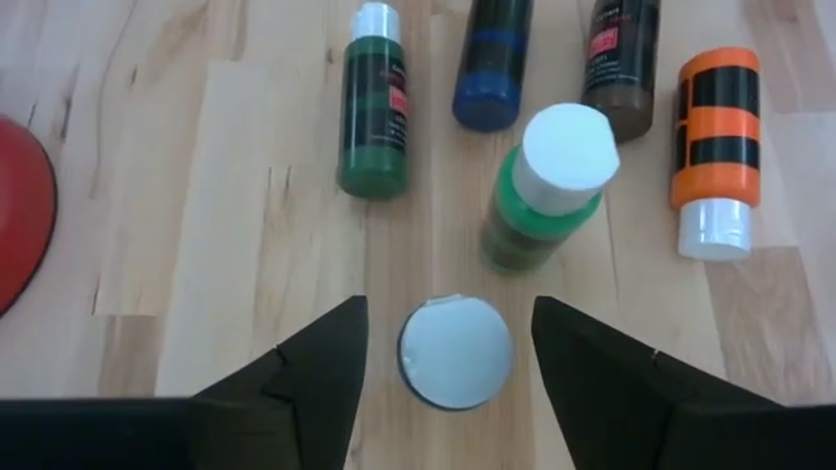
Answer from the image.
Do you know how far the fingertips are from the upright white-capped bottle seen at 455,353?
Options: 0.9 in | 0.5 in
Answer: 0.5 in
